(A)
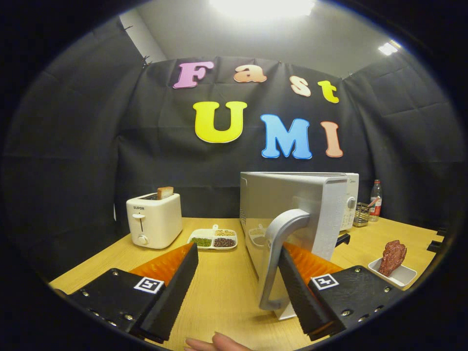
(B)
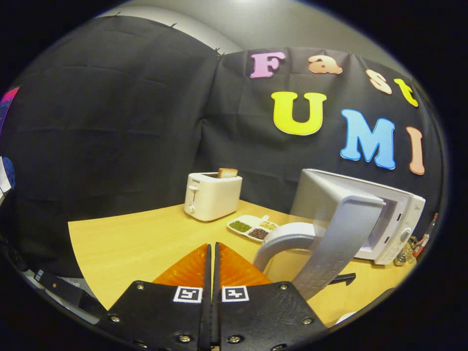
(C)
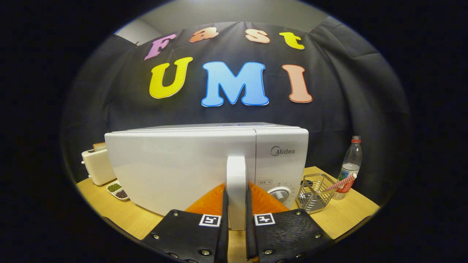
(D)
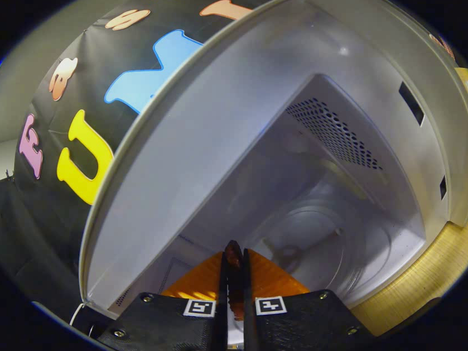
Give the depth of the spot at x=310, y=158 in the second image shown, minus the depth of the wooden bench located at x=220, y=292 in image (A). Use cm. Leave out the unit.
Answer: 51.3
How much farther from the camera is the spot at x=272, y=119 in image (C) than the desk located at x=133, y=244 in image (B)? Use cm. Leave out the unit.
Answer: 26.2
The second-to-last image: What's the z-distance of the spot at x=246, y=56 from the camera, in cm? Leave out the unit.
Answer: 54.1
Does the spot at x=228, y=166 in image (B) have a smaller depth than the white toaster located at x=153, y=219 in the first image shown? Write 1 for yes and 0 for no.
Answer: 0
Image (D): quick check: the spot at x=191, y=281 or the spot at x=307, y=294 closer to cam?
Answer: spot at x=307, y=294
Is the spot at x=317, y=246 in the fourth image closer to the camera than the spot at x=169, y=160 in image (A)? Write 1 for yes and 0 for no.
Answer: 1
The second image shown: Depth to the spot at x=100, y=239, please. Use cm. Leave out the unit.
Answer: 26.1
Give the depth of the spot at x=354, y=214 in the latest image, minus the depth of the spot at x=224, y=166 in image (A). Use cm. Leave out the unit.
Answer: -66.4
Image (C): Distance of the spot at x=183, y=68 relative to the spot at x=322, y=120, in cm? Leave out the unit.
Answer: 87.0
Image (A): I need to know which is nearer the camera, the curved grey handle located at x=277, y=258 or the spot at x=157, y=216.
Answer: curved grey handle located at x=277, y=258
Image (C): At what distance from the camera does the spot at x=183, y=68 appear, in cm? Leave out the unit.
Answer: 54.2
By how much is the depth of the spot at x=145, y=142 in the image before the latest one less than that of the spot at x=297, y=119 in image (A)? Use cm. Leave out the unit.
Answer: 76.0
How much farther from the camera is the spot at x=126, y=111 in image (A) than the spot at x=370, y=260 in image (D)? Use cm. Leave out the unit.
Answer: 64.1
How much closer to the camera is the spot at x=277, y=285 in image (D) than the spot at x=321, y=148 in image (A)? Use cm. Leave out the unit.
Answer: 80.5
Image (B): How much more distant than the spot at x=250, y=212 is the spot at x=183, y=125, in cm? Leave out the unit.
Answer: 20.4
